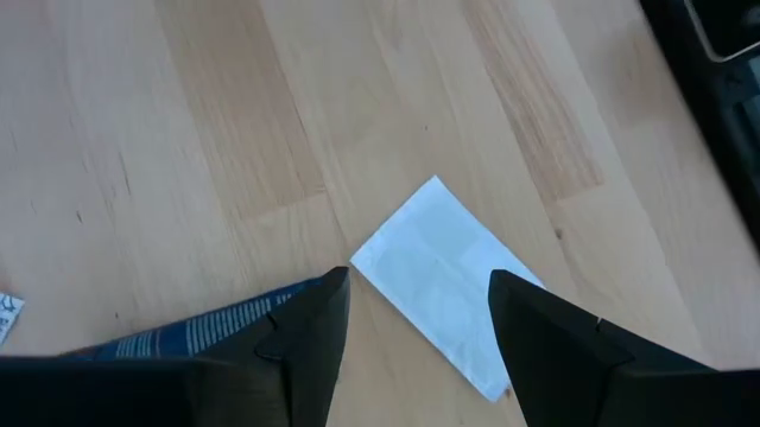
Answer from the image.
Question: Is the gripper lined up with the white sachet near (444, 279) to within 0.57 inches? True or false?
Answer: False

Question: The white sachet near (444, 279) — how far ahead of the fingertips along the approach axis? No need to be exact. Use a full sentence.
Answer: The gripper's remaining advance to be level with the white sachet near (444, 279) is 2 inches.

